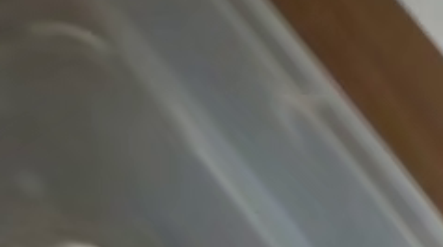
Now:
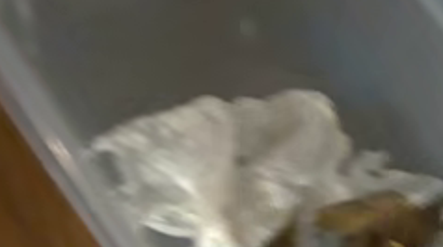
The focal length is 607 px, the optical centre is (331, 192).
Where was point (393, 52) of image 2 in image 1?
[173, 207]
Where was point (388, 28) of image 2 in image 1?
[168, 185]
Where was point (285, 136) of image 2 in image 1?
out of view
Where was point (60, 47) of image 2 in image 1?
out of view
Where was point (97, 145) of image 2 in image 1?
out of view
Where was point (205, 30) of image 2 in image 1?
out of view
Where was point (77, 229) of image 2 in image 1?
out of view
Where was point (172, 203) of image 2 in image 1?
out of view
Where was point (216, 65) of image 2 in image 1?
out of view
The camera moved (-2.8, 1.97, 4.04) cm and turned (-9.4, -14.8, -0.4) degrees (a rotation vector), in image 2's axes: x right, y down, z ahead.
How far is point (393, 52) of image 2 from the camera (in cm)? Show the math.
Same point in image 1: (173, 207)
Lens distortion: small
With the camera's turn undone = (173, 207) rotated by (9.4, 14.8, 0.4) degrees = (333, 107)
Shift in x = 333 - 393 = -60 px
Pixels from centre = 333 - 331 = 2 px
Depth = (focal length × move right - pixels from centre × move ahead) / shift = (607 × (-2.8) - 2 × 4.04) / (-60) = (-1699.6 - 8.08) / (-60) = -1707.68 / (-60) = 28.5 cm
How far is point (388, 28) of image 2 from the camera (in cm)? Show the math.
Same point in image 1: (168, 185)
Lens distortion: small
With the camera's turn undone = (168, 185) rotated by (9.4, 14.8, 0.4) degrees = (328, 85)
Shift in x = 328 - 388 = -60 px
Pixels from centre = 328 - 331 = -3 px
Depth = (focal length × move right - pixels from centre × move ahead) / shift = (607 × (-2.8) - (-3) × 4.04) / (-60) = (-1699.6 - (-12.12)) / (-60) = -1687.48 / (-60) = 28.1 cm
